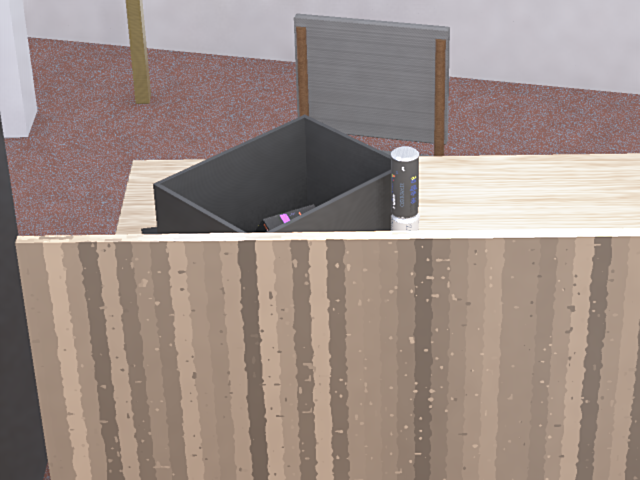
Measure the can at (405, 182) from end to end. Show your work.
Physical size ≈ 14.0 cm
Edge pixels: (405, 146), (405, 218)
Apparent size = 218 - 146 = 72 px
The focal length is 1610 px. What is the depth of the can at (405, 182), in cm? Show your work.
Depth = focal length * physical size / apparent size = 1610 * 14.0 / 72 = 313.1 cm
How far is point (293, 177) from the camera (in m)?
3.379
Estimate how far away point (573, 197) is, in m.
3.459
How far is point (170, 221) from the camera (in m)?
3.122
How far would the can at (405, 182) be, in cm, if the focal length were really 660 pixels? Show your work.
Depth = focal length * physical size / apparent size = 660 * 14.0 / 72 = 128.3 cm
